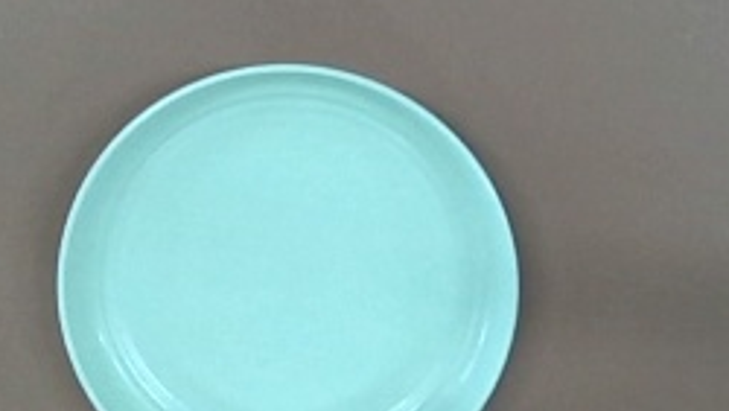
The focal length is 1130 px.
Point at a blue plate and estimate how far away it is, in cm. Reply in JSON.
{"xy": [287, 269], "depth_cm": 50.4}
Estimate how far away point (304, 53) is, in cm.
48.9
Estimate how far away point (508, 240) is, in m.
0.48
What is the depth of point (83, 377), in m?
0.50
